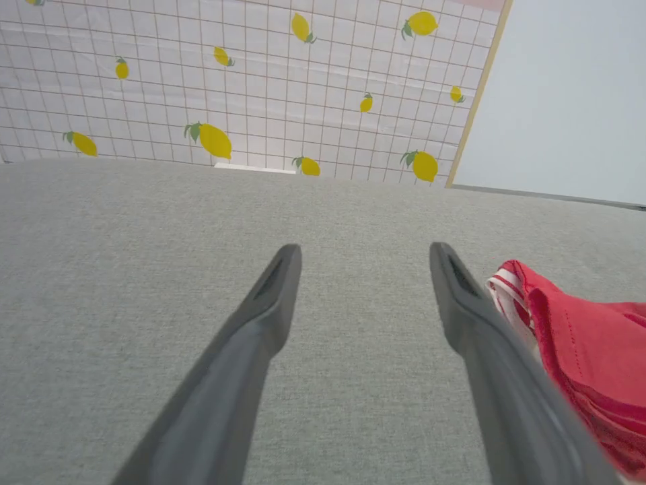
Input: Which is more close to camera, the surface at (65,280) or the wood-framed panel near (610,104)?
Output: The closer one is the surface at (65,280).
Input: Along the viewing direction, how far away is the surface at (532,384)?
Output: It's 5.9 centimetres away.
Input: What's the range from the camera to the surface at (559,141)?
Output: About 108.4 centimetres from the camera.
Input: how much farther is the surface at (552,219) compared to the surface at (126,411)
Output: By about 22.2 centimetres.
